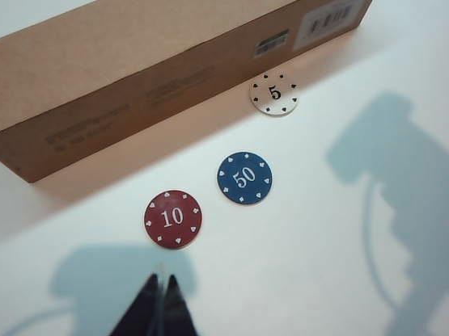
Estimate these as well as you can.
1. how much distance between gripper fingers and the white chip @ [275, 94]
21.8 cm
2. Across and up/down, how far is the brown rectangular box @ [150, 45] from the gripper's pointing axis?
left 2.1 cm, up 2.3 cm
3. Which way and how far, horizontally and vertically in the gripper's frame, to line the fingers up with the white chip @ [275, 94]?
right 6.8 cm, down 2.6 cm
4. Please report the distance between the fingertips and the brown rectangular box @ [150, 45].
16.3 cm
